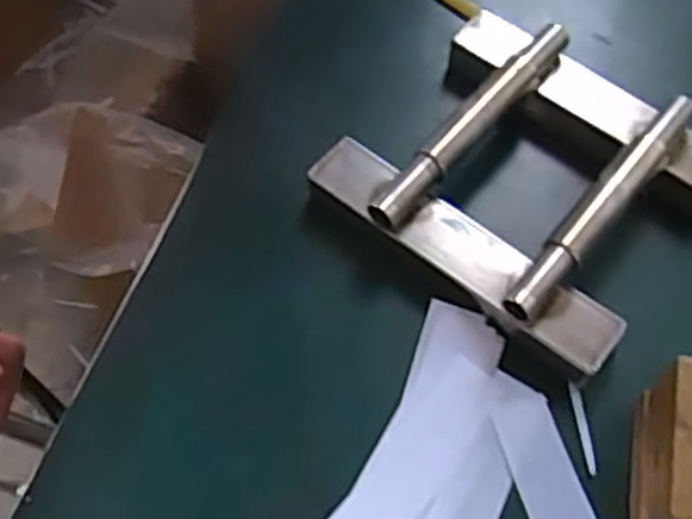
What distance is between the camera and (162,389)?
0.46m

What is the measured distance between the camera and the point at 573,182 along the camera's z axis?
1.687 feet

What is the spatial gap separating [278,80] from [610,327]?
0.881 ft

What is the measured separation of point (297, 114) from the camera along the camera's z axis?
0.53m

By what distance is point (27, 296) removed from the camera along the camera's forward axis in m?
1.27

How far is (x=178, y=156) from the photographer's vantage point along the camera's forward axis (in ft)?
3.01

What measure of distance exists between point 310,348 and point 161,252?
0.11m

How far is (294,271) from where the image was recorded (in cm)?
49.1

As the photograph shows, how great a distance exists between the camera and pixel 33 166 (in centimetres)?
108.9

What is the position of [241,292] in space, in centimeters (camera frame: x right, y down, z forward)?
(-6.2, 1.9, 48.9)

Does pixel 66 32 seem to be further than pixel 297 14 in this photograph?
Yes

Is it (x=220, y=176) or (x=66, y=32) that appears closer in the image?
(x=220, y=176)

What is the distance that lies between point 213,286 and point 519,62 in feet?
0.76

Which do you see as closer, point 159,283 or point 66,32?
point 159,283

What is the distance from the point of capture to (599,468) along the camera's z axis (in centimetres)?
42.6

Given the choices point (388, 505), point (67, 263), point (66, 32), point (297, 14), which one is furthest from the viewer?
point (66, 32)

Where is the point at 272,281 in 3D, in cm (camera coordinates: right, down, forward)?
(-4.4, 1.3, 49.0)

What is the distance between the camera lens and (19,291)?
1277mm

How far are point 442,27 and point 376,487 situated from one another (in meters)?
0.31

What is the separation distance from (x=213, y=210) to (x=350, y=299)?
4.12 inches

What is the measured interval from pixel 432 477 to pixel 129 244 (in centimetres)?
62.4

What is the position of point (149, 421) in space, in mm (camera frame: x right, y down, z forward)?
(-107, 88, 447)

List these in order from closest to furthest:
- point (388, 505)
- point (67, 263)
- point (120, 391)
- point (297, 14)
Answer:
point (388, 505)
point (120, 391)
point (297, 14)
point (67, 263)
